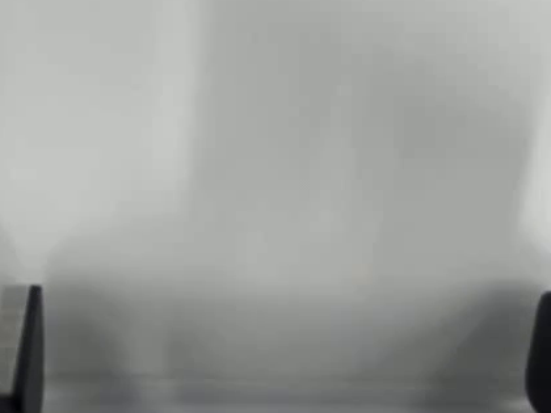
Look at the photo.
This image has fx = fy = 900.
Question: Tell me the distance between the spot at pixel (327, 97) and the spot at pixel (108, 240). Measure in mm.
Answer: It's about 45 millimeters.

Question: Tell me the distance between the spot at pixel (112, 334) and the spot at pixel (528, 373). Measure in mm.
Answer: It's about 75 millimeters.

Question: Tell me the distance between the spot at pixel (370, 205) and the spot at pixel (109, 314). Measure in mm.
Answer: It's about 50 millimeters.

